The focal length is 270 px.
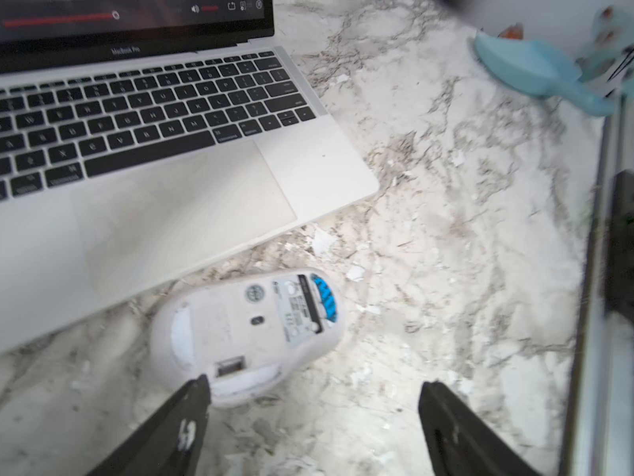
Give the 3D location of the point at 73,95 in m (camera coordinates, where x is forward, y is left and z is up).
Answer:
(0.218, 0.201, 0.110)

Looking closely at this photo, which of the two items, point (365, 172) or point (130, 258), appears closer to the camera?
point (130, 258)

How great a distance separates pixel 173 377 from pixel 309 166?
0.570 ft

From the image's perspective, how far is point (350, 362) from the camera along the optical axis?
180mm

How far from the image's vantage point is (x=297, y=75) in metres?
0.287

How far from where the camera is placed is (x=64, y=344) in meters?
0.150

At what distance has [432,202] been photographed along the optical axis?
0.853 ft

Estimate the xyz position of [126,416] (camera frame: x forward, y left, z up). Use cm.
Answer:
(14.3, 10.5, -9.2)

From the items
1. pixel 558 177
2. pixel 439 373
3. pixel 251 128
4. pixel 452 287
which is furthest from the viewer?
pixel 558 177

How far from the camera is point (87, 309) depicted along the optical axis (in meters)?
0.152

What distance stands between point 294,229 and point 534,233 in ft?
0.801

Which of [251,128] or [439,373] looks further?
[251,128]

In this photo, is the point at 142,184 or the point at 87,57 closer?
the point at 142,184

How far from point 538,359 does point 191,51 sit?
40.5 centimetres

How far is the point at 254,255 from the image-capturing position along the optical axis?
0.196 metres

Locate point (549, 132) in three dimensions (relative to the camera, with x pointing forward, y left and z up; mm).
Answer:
(358, -305, 130)

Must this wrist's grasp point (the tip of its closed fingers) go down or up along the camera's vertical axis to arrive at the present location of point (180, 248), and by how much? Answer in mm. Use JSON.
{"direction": "up", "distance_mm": 45}

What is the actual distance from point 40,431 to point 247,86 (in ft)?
0.913

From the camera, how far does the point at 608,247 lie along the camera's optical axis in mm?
280

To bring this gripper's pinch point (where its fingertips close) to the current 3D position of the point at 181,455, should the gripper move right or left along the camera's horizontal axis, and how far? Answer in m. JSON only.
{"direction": "left", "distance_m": 0.040}

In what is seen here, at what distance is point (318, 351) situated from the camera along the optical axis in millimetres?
156

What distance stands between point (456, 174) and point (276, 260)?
21.2cm

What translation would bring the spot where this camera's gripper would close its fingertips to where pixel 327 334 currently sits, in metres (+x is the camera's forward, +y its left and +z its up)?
(0.063, -0.007, -0.002)

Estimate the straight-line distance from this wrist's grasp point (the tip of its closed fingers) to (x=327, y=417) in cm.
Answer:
8.7

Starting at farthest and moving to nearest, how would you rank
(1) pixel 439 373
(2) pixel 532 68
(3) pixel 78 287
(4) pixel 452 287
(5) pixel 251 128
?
(2) pixel 532 68
(5) pixel 251 128
(4) pixel 452 287
(1) pixel 439 373
(3) pixel 78 287

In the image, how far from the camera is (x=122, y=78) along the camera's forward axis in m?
0.237

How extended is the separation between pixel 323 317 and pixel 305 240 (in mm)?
69
